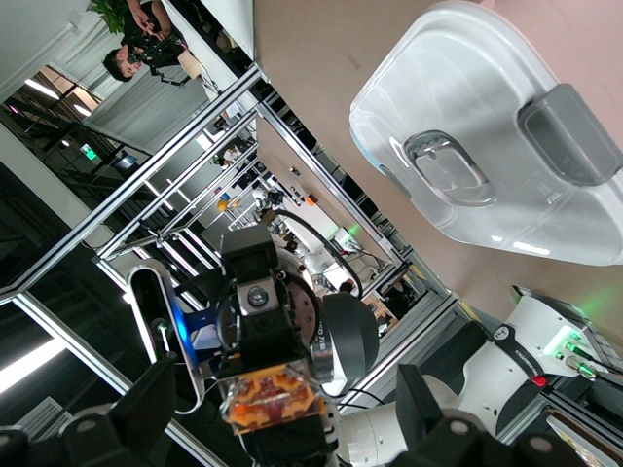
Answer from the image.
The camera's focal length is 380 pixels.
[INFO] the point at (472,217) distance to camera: 42 cm.
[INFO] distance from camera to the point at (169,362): 14 cm.
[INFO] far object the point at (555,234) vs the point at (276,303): The point at (555,234).
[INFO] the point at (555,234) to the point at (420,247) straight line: 113 cm.
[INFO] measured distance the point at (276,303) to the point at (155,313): 14 cm.
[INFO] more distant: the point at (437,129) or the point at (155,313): The point at (437,129).
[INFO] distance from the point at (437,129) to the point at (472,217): 13 cm.
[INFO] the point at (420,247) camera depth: 142 cm.
